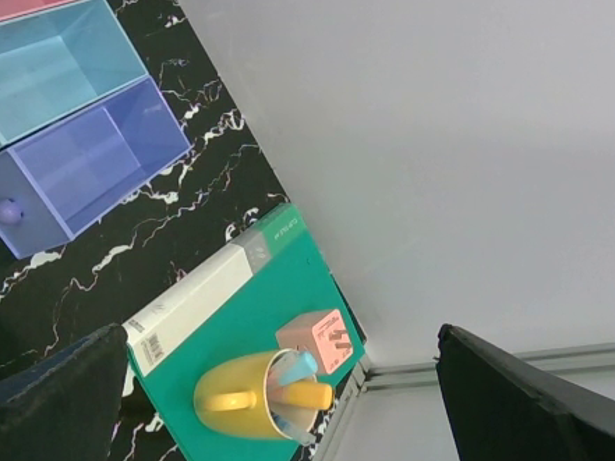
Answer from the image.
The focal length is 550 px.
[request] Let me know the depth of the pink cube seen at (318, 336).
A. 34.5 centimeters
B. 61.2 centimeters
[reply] B. 61.2 centimeters
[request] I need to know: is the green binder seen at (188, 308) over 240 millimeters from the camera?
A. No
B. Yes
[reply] B. Yes
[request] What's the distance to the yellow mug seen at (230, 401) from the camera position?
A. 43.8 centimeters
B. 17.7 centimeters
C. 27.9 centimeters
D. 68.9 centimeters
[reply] A. 43.8 centimeters
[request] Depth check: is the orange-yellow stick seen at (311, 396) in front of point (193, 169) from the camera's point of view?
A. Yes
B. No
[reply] A. Yes
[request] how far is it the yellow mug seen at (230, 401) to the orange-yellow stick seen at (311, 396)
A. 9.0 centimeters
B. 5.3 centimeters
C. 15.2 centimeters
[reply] A. 9.0 centimeters
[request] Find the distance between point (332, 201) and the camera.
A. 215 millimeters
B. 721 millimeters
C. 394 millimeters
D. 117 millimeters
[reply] B. 721 millimeters
